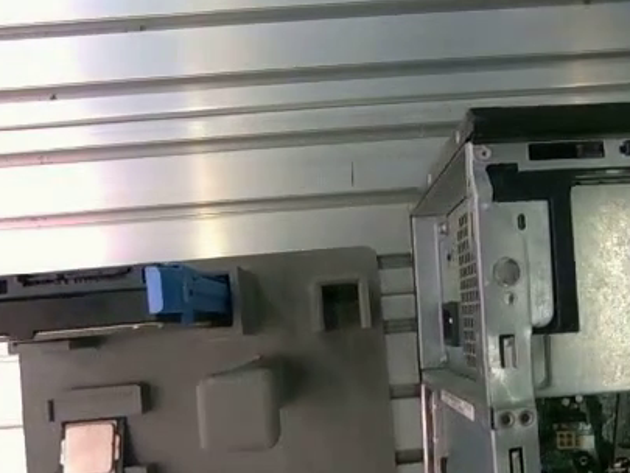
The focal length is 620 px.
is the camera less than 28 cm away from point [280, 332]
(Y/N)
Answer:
N
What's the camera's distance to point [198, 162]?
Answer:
Its depth is about 39.2 cm.
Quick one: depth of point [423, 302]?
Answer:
36.5 cm.
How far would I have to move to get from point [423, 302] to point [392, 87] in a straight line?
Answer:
About 13.6 cm apart.
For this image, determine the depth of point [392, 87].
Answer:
The camera is 39.5 cm from point [392, 87].
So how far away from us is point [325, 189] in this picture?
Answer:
It's roughly 38.7 cm from the lens.
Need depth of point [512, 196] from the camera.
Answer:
Depth: 21.0 cm.
